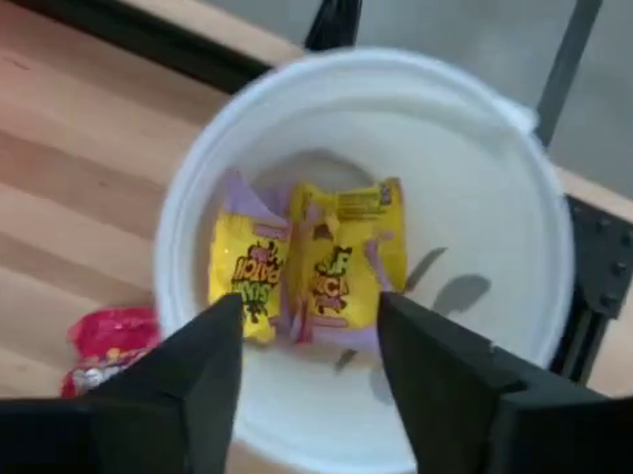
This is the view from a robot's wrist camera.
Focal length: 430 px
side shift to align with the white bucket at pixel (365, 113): right 2.8 centimetres
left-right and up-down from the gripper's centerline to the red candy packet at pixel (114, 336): left 10.1 centimetres, down 8.0 centimetres
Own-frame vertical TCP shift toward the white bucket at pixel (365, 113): up
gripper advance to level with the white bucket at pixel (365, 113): 9.7 centimetres
